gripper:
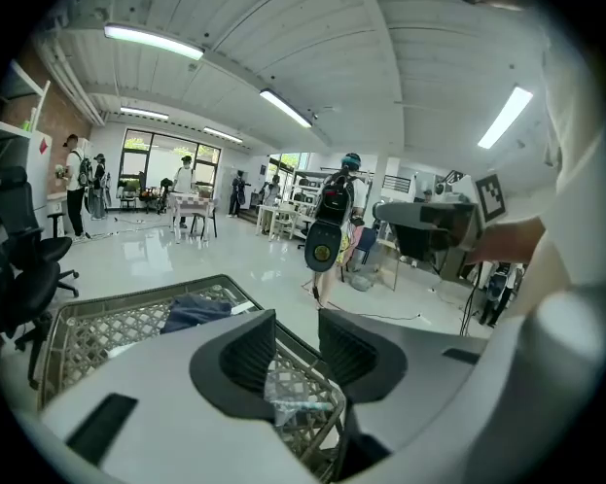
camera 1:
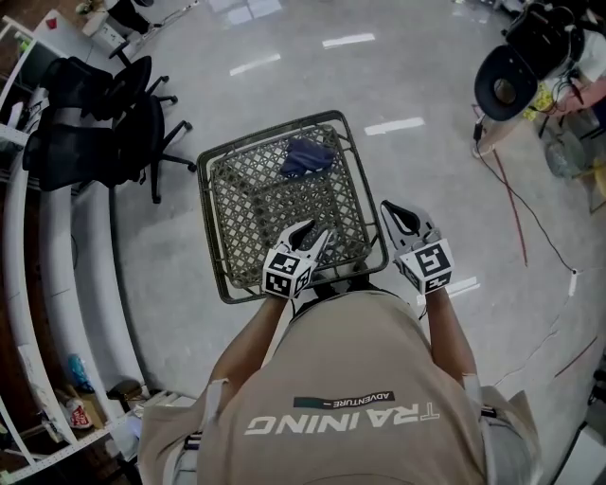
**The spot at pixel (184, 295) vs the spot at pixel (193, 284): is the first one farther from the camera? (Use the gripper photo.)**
No

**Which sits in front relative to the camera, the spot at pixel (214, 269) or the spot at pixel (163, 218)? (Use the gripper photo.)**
spot at pixel (214, 269)

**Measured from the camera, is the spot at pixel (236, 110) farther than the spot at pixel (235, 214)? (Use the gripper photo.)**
No

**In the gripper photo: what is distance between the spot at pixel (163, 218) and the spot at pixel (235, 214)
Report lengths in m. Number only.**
2.41

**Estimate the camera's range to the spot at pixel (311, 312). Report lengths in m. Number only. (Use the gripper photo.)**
1.47

